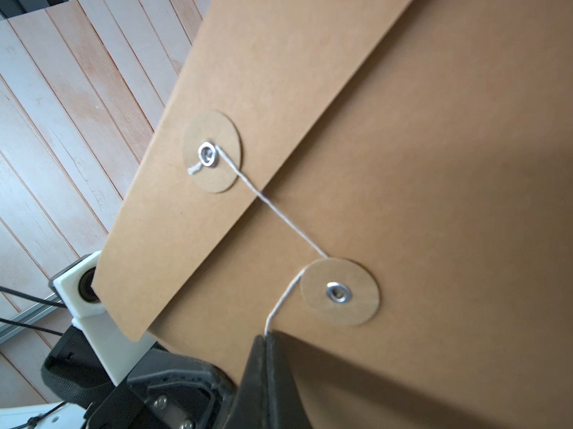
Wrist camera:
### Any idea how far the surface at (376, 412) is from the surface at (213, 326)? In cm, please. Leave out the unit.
7.0

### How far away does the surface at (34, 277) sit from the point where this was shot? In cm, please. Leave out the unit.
47.6

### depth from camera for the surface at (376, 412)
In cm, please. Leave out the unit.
8.9

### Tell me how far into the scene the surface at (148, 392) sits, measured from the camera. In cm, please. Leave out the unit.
13.5

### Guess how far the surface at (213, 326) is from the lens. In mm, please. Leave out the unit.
107

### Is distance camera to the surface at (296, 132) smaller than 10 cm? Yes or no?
yes

